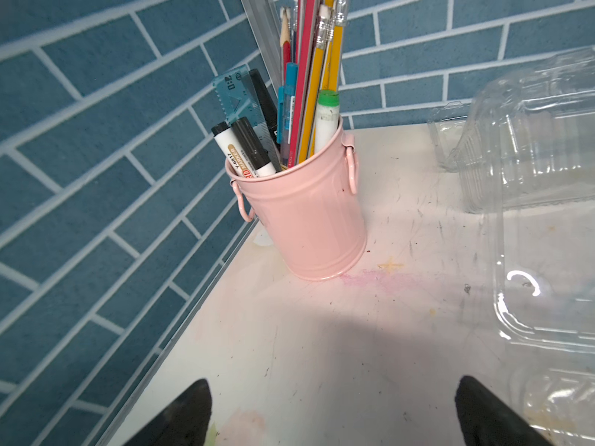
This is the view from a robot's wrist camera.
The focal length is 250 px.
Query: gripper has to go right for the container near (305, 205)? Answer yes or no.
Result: No
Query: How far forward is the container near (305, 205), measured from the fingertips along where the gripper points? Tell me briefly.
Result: About 11.4 centimetres.
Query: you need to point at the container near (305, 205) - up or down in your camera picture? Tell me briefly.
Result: It has to go up to point at the container near (305, 205).
